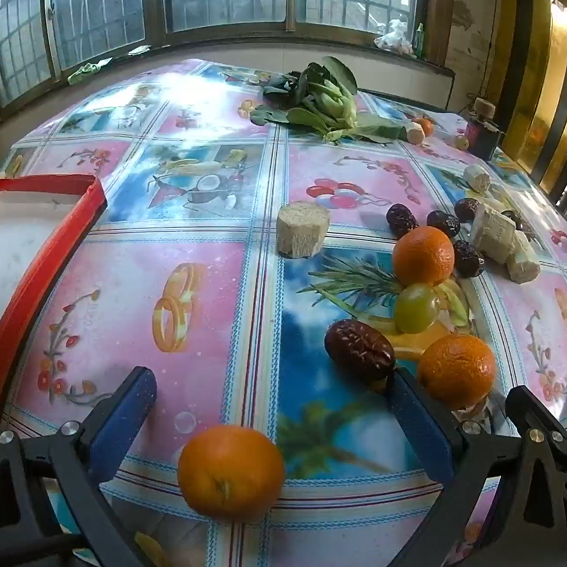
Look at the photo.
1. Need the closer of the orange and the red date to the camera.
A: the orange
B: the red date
A
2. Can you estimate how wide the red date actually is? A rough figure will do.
2 cm
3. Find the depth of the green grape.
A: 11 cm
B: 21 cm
A
